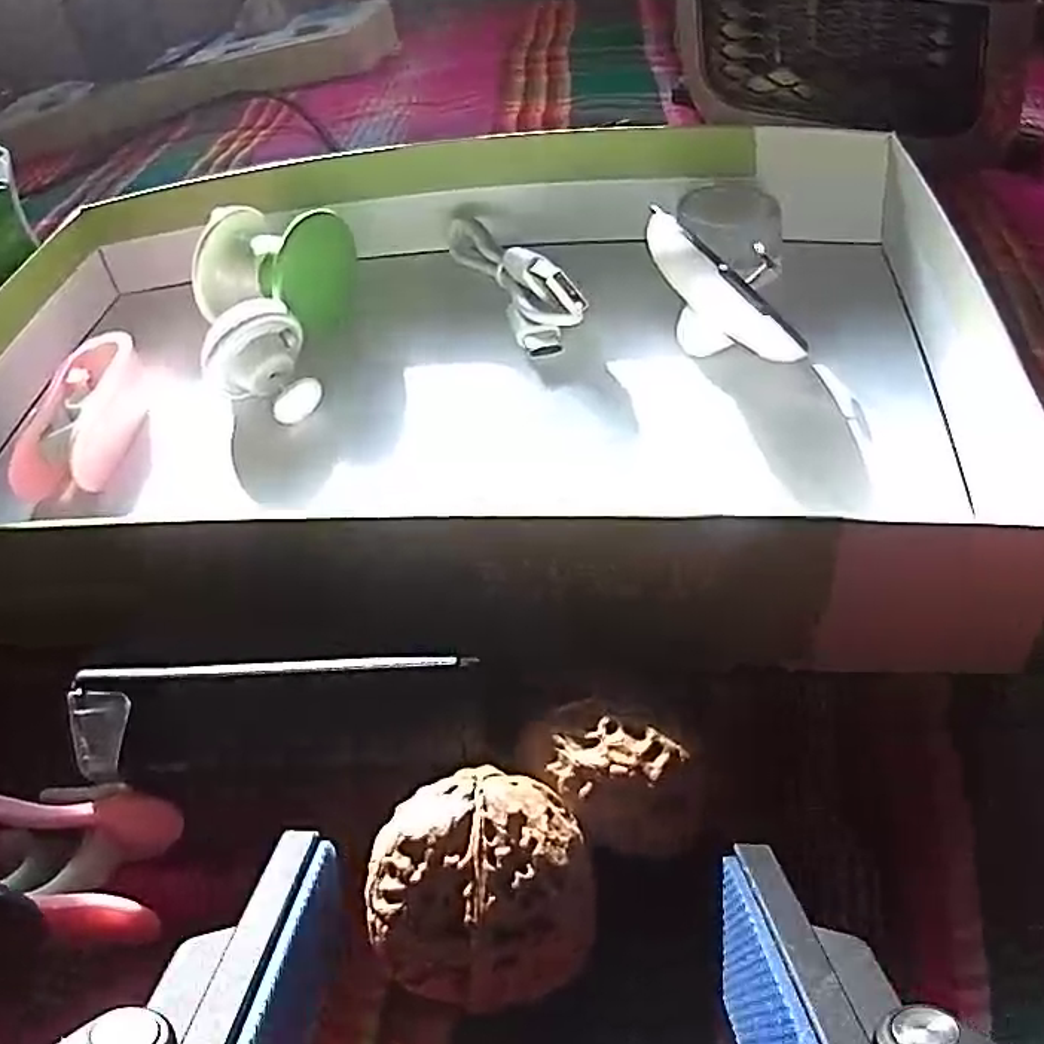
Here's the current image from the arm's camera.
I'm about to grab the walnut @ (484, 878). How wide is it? roughly 0.028 m
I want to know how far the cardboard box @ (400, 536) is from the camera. The cardboard box @ (400, 536) sits about 0.129 m away.
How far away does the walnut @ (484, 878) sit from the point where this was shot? The camera is 0.105 m from the walnut @ (484, 878).
